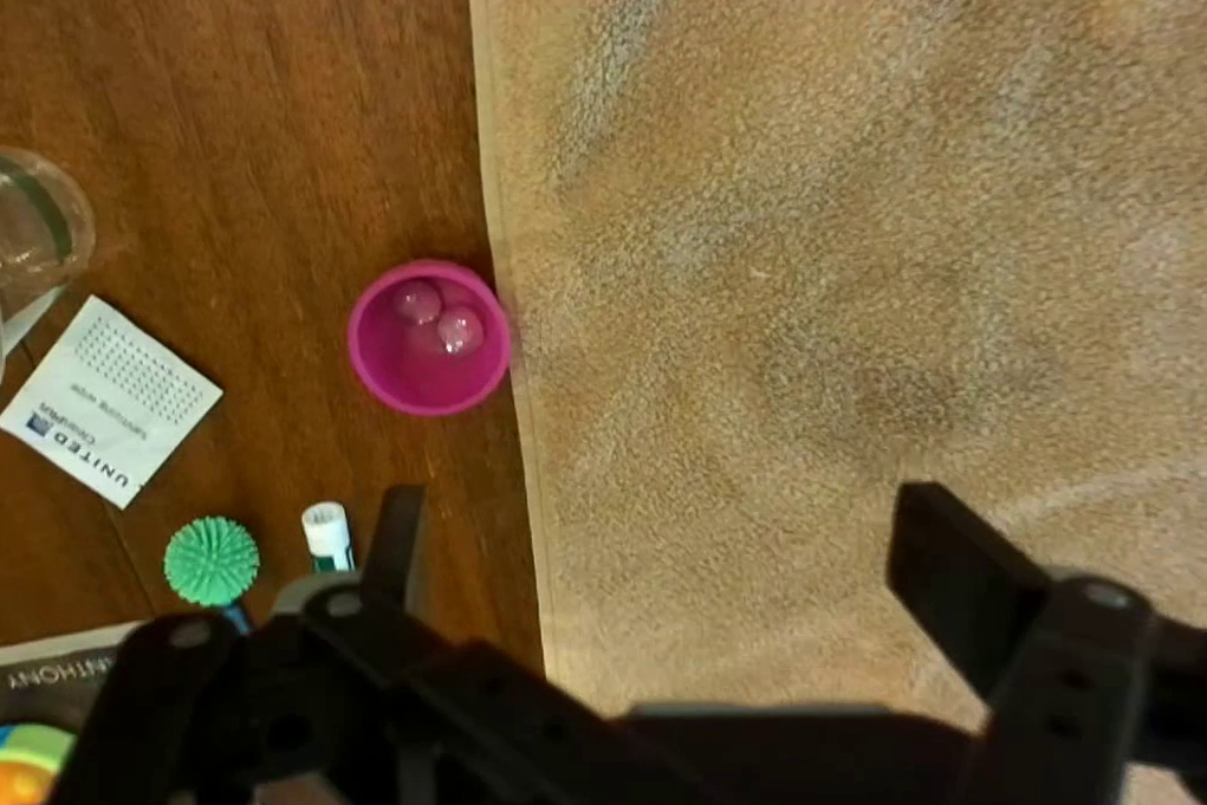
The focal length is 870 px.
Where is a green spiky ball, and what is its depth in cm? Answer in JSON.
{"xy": [212, 563], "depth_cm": 37.8}
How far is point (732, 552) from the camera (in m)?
0.398
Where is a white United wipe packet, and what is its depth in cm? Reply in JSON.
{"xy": [108, 402], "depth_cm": 36.9}
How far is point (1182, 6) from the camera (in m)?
0.293
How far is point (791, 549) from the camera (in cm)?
39.6
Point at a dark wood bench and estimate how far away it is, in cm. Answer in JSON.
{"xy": [259, 145], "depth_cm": 32.3}
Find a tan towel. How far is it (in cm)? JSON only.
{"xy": [862, 265], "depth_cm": 33.4}
